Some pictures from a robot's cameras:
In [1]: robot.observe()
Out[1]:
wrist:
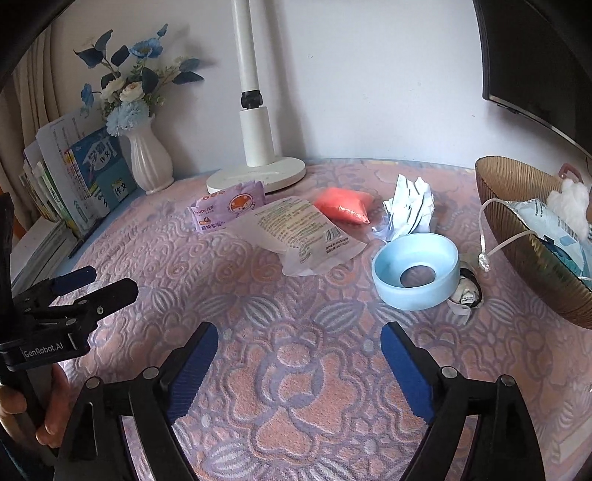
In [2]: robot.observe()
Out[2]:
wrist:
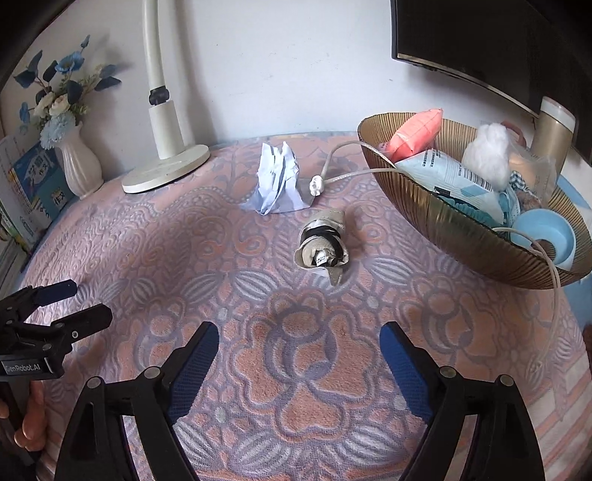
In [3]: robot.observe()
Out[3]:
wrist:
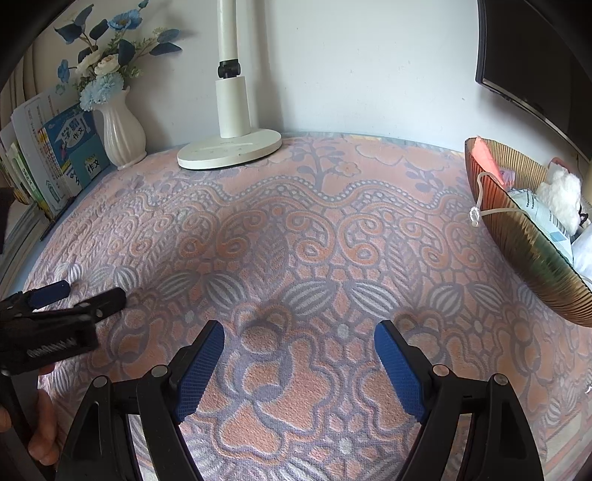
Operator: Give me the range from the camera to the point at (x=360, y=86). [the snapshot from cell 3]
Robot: 317 mm
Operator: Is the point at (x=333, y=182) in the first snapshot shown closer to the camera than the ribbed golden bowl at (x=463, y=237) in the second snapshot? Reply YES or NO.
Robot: NO
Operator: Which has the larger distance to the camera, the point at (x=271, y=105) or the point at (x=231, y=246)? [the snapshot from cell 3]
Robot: The point at (x=271, y=105)
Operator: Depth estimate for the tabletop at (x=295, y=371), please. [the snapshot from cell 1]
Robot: 126 mm
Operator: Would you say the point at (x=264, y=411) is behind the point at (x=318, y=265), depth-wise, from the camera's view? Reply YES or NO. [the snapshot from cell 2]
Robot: NO
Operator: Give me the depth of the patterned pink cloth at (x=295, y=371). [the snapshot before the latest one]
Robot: 113 mm
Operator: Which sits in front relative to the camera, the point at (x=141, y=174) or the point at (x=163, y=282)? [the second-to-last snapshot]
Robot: The point at (x=163, y=282)
